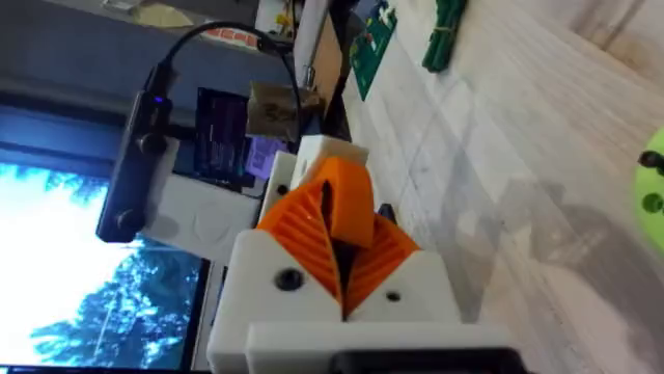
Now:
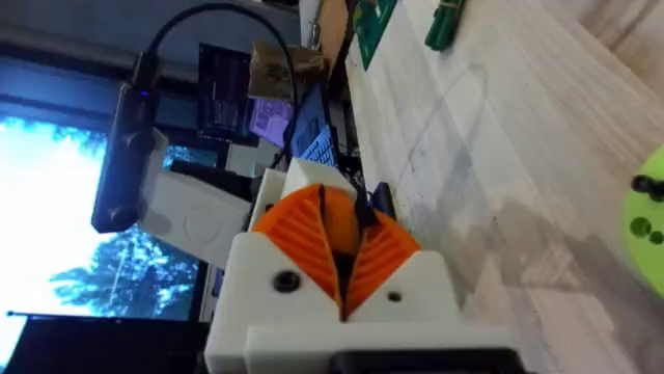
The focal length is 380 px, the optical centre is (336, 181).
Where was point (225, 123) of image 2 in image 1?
[222, 163]
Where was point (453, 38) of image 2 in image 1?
[450, 59]
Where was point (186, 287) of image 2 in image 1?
[175, 339]
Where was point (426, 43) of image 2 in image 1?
[423, 65]
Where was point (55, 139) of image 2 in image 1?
[47, 188]
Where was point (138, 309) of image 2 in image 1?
[124, 364]
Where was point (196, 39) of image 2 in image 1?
[195, 85]
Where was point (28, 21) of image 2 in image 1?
[30, 71]
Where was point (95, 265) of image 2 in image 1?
[81, 318]
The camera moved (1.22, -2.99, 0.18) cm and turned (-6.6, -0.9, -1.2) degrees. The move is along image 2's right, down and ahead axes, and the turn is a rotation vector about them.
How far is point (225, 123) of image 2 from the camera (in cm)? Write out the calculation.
Match in image 1: (222, 163)
Lens distortion: small
Without the rotation = (222, 163) rotated by (6.6, 0.9, 1.2) degrees = (228, 117)
Shift in y = 117 - 123 = -6 px, too small to triangulate
Depth by eye ≈ 212.2 cm
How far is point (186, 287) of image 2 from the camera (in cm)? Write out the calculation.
Match in image 1: (175, 339)
Lens distortion: small
Without the rotation = (175, 339) rotated by (6.6, 0.9, 1.2) degrees = (185, 286)
Shift in x = 185 - 186 = -1 px, too small to triangulate
Depth by eye ≈ 322.9 cm
